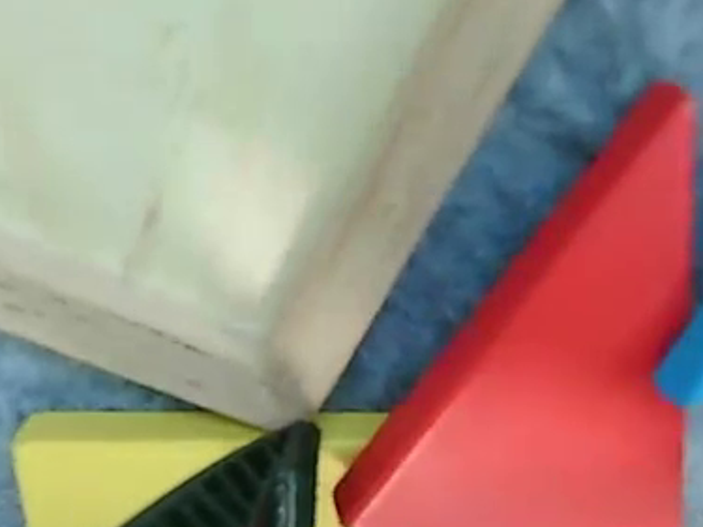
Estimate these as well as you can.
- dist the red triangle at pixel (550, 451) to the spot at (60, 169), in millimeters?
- ~70 millimeters
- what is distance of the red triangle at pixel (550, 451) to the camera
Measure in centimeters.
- ~10.7 centimeters
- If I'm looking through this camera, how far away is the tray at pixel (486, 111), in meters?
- ~0.092 meters
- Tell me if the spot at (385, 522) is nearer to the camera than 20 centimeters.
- yep
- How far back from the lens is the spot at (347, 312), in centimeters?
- ~10.6 centimeters
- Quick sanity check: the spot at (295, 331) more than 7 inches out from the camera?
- nope
